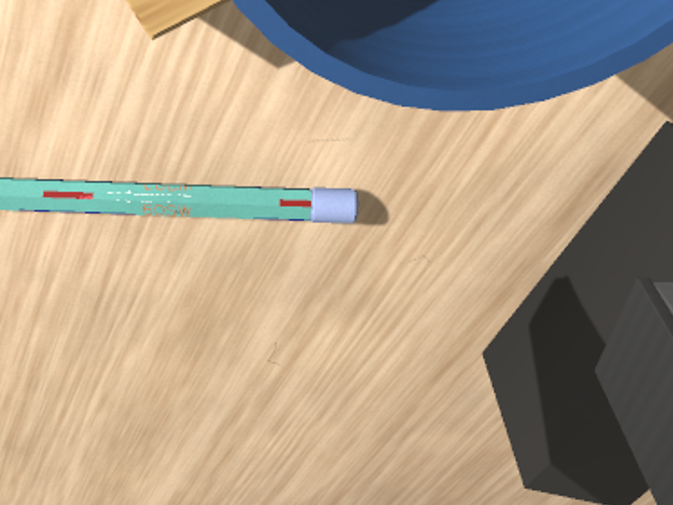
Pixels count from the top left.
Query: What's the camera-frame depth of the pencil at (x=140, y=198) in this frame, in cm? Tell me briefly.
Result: Estimated at 20.2cm.
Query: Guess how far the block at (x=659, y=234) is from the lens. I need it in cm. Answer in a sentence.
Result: It's 20.3cm away.
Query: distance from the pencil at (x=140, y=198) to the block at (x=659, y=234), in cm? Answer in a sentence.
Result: I'd say 14.2cm.
